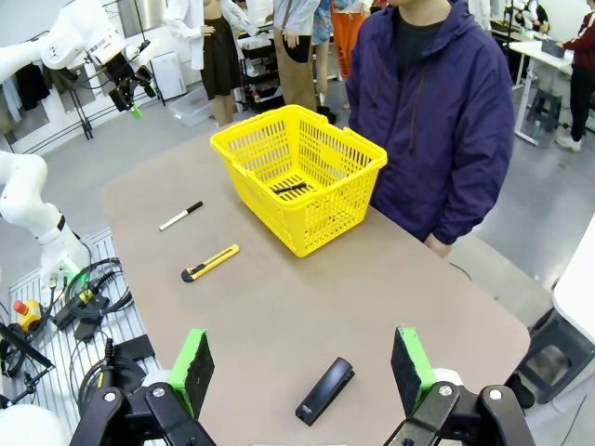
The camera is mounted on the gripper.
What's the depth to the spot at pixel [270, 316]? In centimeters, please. Looks like 63.2 cm.
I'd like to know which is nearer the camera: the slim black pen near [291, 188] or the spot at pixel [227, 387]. The nearer one is the spot at pixel [227, 387].
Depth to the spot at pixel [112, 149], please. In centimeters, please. It's about 316.5 cm away.
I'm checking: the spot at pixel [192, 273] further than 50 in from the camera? No
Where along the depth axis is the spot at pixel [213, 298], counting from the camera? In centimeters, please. The depth is 67.2 cm.
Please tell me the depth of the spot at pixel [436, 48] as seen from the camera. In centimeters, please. I'd estimate 53.2 cm.
